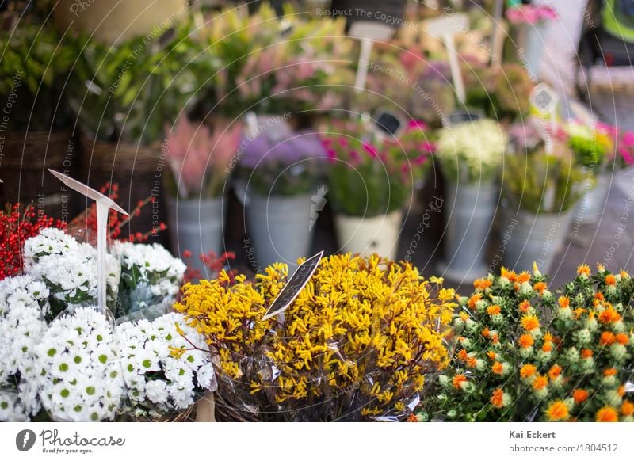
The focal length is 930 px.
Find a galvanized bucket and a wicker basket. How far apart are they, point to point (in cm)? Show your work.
Galvanized bucket: at (467, 230), depth ≈ 292.0 cm
Wicker basket: at (128, 178), depth ≈ 280.5 cm
Gap across the image ≈ 105.2 cm
Depth gap = 292.0 − 280.5 = 11.5 cm
Total distance = √(gap across the image² + depth gap²) = √(105.2² + 11.5²) = 105.8 cm
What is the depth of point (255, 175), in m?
2.936
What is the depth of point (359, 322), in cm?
209.5
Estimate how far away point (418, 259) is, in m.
2.715
